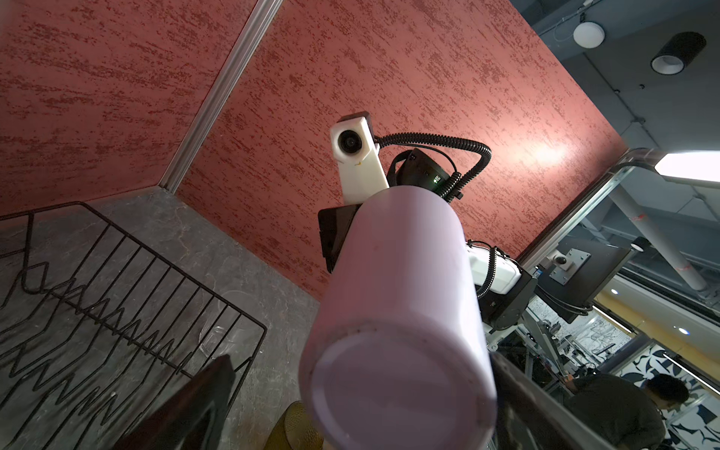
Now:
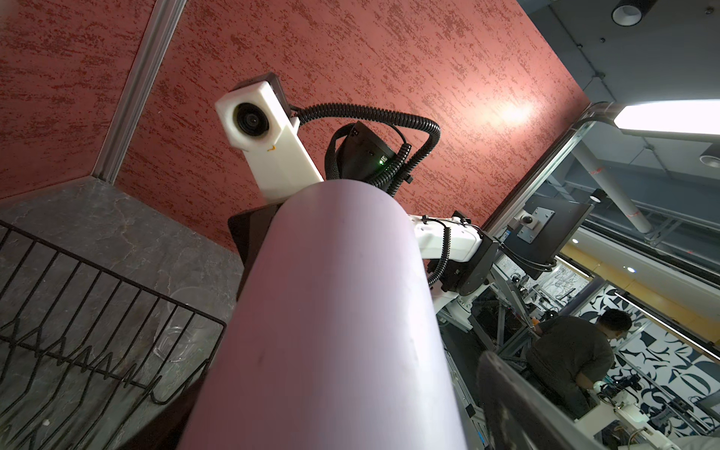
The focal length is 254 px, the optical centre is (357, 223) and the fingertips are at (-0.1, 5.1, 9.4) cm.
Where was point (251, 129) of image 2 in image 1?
[348, 148]
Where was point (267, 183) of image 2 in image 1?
[349, 190]
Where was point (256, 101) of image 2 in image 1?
[357, 129]
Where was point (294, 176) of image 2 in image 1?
[369, 186]
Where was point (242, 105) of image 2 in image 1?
[346, 131]
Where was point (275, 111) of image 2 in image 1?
[368, 137]
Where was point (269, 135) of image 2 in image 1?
[360, 153]
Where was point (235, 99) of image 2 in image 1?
[342, 127]
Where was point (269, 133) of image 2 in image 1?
[360, 152]
